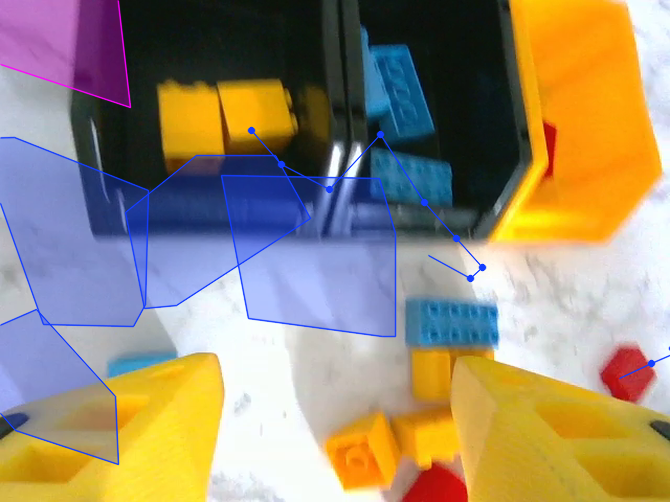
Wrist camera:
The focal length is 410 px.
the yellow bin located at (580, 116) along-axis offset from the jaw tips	27.3 centimetres
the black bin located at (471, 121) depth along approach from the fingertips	22.3 centimetres
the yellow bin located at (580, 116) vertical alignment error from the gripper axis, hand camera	0.4 centimetres up
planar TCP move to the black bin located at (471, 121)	9.1 centimetres to the right, then 1.1 centimetres up
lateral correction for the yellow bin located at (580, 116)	right
